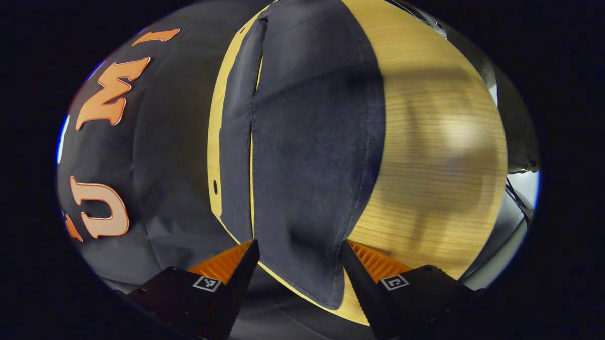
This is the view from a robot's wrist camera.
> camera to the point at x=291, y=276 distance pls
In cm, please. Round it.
20 cm
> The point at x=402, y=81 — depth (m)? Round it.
0.09 m
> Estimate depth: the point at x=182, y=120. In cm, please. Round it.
56 cm
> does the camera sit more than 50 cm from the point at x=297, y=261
No
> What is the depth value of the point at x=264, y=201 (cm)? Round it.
25 cm
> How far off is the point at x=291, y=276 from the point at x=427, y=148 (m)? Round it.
0.26 m
